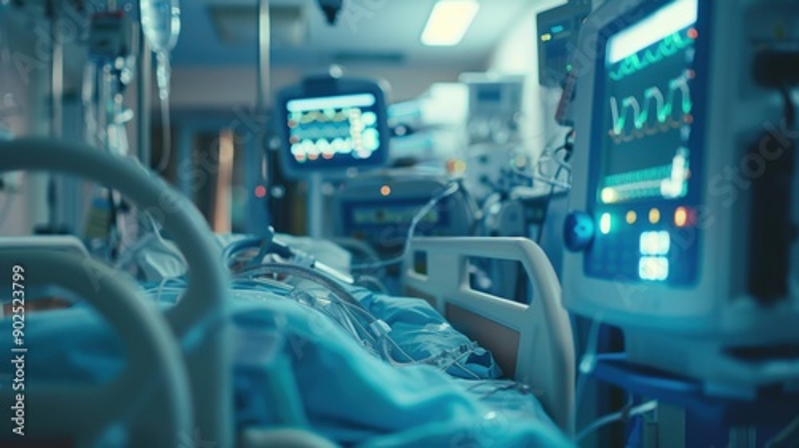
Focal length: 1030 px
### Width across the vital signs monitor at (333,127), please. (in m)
0.33m.

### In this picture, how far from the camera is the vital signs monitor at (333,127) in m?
3.28m.

